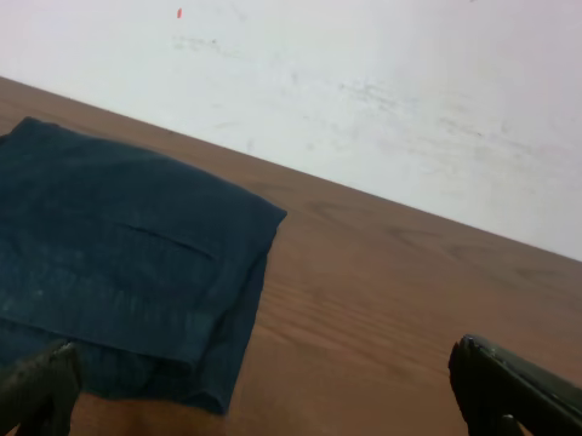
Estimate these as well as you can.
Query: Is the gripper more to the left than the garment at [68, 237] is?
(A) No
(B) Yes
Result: (A) No
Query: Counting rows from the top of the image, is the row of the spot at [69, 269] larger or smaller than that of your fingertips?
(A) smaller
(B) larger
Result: (A) smaller
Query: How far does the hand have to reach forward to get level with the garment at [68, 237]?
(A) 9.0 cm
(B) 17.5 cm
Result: (B) 17.5 cm
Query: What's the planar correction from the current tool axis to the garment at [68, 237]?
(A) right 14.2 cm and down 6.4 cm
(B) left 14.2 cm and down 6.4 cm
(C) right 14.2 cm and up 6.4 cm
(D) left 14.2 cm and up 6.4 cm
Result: (B) left 14.2 cm and down 6.4 cm
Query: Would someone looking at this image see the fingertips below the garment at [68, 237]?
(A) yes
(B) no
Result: (A) yes
